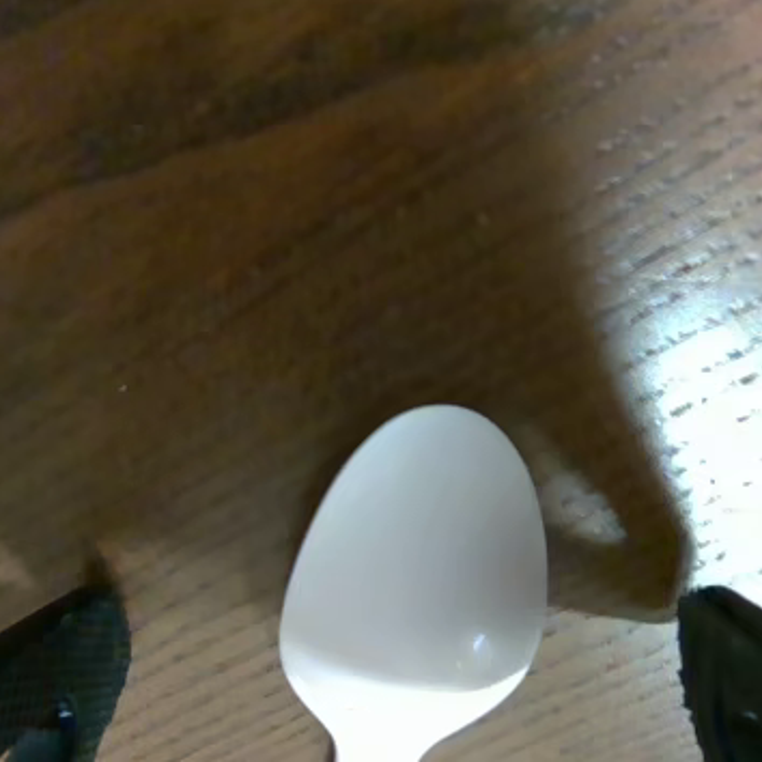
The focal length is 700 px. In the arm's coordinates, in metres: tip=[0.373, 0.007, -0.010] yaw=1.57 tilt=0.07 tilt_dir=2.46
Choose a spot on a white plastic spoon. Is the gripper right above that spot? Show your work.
White plastic spoon: at (416, 569)
Spot straight below the gripper: (385, 622)
Error right in the image ~ 0.004 m
Error up in the image ~ 0.012 m
Image right, in the arm's axes = (cos(yaw), sin(yaw)) = (cos(1.57), sin(1.57)) = (0.001, 1.000)
Image up, in the arm's axes = (-sin(yaw), cos(yaw)) = (-1.000, 0.001)
Move = error right * image right + error up * image up = 0.004 * (0.001, 1.000) + 0.012 * (-1.000, 0.001) = (-0.012, 0.004) m
New position = tip + move = (0.373, 0.007) + (-0.012, 0.004) = (0.361, 0.011) m
Length of the move = sqrt((-0.012)**2 + 0.004**2) = 0.013 m
Lined up (within 0.02 m)? 0.013 < 0.02, so yes
